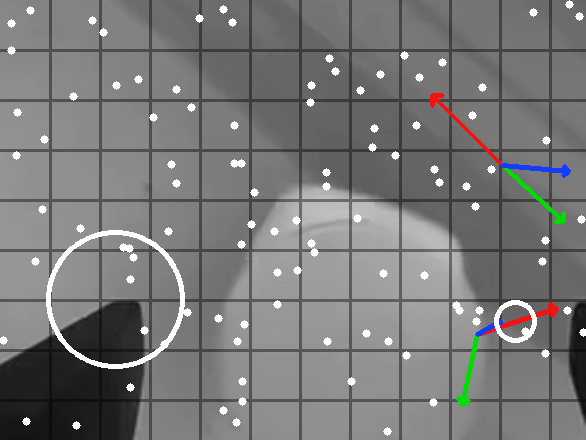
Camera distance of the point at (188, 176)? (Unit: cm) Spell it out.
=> Nineteen centimetres.
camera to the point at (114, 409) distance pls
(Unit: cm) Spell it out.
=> Nine centimetres.
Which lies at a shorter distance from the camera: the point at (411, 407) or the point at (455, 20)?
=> The point at (411, 407).
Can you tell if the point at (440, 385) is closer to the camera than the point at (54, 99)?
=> Yes.
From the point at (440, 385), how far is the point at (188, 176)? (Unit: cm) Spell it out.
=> Ten centimetres.
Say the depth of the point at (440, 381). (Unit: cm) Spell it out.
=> Eleven centimetres.
